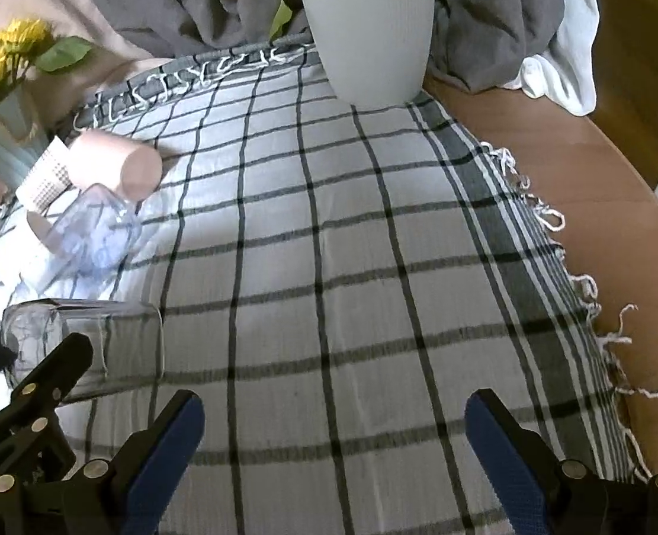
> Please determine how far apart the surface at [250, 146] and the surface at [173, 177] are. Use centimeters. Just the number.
8.9
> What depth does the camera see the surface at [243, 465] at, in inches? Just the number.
7.0
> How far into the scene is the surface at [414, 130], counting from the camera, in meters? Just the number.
0.338
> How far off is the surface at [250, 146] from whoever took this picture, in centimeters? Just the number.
36.2
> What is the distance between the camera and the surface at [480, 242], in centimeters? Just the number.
24.6
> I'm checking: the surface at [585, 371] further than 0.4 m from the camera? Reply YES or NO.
NO
